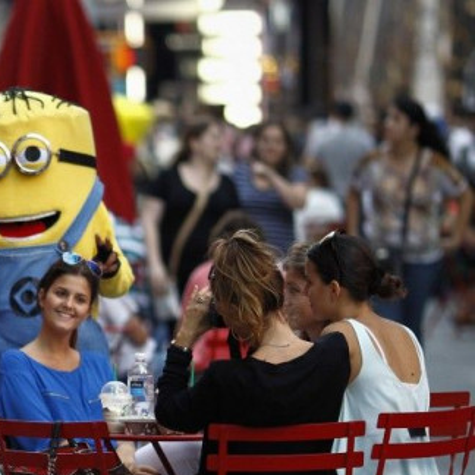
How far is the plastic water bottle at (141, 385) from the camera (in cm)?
1239.1
